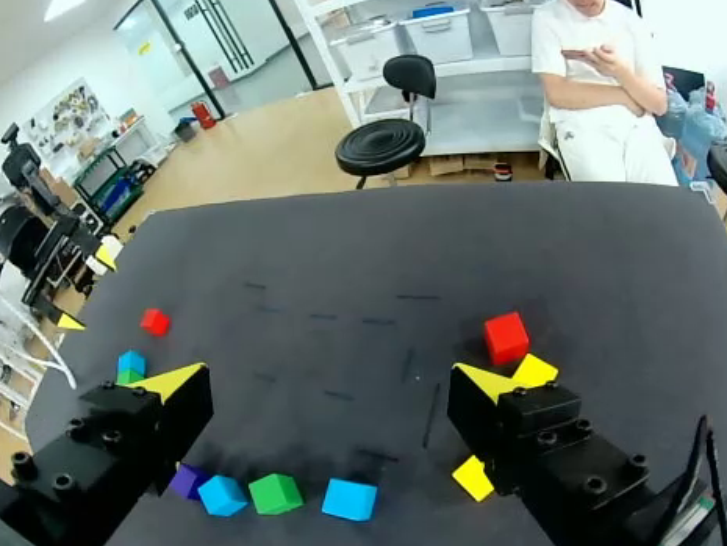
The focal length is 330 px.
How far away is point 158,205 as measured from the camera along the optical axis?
2.84m

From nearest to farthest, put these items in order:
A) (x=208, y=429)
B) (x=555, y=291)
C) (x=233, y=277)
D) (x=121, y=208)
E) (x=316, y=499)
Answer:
(x=316, y=499), (x=555, y=291), (x=208, y=429), (x=233, y=277), (x=121, y=208)

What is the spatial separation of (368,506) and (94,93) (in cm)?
531.3

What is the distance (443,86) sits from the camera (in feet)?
6.24

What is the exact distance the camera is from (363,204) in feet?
1.51

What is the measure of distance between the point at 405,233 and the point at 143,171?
471.6 cm

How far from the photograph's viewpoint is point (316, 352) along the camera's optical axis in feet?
1.09

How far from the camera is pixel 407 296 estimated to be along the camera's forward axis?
0.34 m

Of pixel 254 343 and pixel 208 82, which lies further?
pixel 208 82

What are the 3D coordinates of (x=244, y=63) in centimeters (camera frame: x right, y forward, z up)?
(-139.8, 320.2, 251.3)

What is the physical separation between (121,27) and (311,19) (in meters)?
4.39

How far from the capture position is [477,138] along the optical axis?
148.4 cm

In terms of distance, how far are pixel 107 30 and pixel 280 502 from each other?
227.15 inches

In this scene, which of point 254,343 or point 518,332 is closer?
point 518,332

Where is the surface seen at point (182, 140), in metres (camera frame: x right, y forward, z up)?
(-2.720, 4.153, 1.989)

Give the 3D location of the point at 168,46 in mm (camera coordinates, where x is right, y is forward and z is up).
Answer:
(-2610, 3100, 3058)

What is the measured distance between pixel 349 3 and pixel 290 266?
50.96 inches

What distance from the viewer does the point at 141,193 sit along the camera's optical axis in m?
3.38

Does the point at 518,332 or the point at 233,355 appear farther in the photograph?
the point at 233,355

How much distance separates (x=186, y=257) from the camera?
0.54m

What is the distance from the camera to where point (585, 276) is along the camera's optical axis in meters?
0.28

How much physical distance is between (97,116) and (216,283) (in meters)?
4.84

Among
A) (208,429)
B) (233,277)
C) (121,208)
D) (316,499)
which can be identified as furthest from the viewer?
(121,208)
